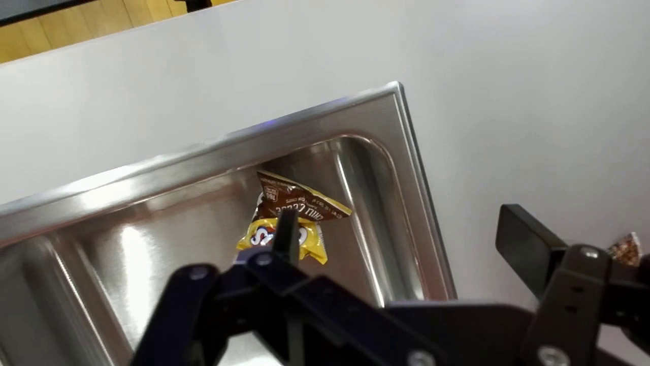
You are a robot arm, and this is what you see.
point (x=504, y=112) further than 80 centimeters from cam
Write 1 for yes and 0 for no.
0
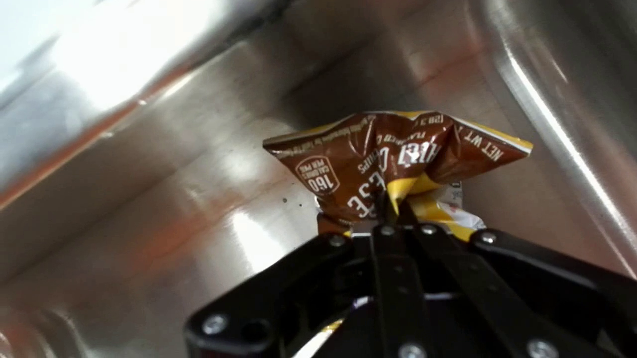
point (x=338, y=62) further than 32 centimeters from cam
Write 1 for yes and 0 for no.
0
